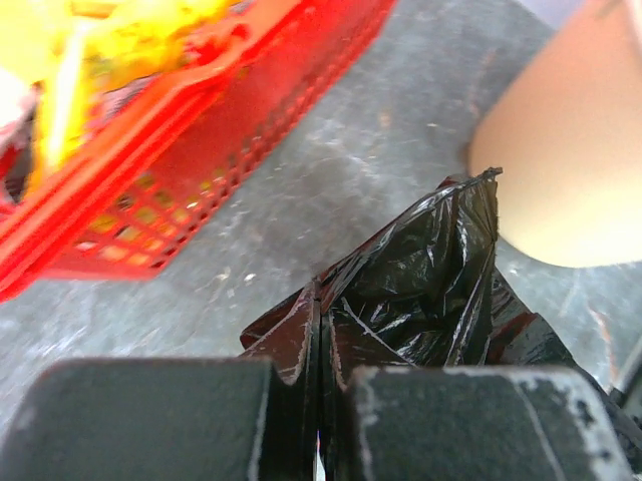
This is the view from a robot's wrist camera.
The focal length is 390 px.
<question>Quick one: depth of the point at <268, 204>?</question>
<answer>Roughly 404mm from the viewpoint.</answer>
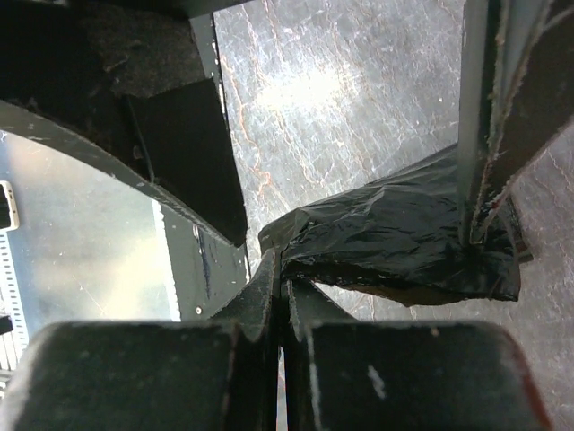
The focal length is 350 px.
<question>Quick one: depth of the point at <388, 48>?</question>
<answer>Roughly 319mm from the viewpoint.</answer>
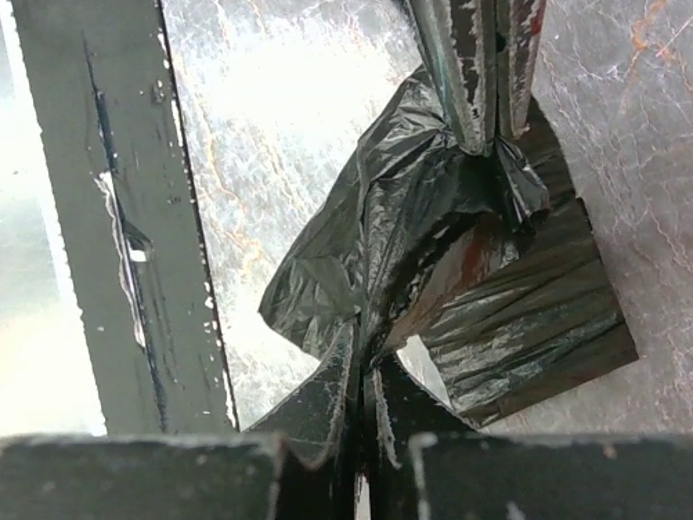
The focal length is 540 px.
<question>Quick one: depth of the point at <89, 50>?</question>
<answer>Roughly 398mm from the viewpoint.</answer>
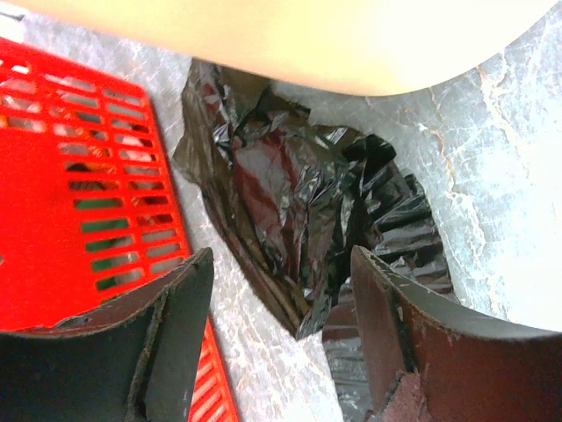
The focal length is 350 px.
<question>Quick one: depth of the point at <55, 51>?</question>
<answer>Roughly 449mm from the viewpoint.</answer>
